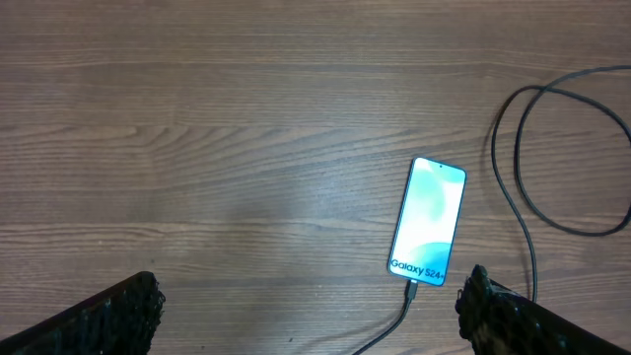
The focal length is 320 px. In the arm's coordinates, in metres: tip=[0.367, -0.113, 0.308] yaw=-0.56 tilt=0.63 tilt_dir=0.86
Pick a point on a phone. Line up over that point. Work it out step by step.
Phone: pixel (432, 198)
Spot straight below the gripper: (289, 246)
Error right in the picture ≈ 0.187 m
Error up in the picture ≈ 0.062 m
Picture right, in the arm's axes = (cos(yaw), sin(yaw)) = (cos(-0.56), sin(-0.56)) = (0.847, -0.531)
Picture up, in the arm's axes = (-sin(yaw), cos(yaw)) = (0.531, 0.847)
Move = error right × picture right + error up × picture up = 0.187 × (0.847, -0.531) + 0.062 × (0.531, 0.847) = (0.191, -0.047) m
Goal = tip + move = (0.367, -0.113) + (0.191, -0.047) = (0.558, -0.160) m
Length of the move = √(0.191² + (-0.047)²) = 0.197 m
Lined up already (within 0.02 m)? 0.197 ≥ 0.02, so no
